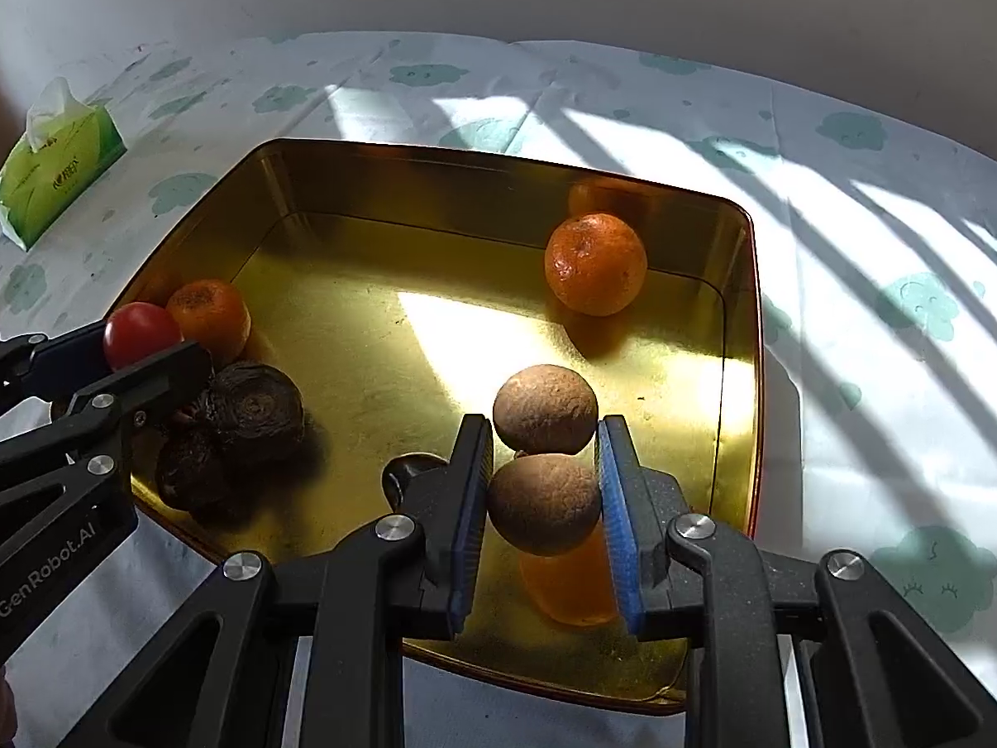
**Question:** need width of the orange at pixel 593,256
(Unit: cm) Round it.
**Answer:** Close to 4 centimeters.

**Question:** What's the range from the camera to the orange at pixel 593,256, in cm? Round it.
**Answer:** 19 centimeters, roughly.

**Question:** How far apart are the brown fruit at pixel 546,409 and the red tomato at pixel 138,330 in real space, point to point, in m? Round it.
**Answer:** Around 0.13 meters.

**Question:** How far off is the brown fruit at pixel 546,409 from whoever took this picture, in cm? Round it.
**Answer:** Somewhere near 11 centimeters.

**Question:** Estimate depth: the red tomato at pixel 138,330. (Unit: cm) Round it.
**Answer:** 13 centimeters or so.

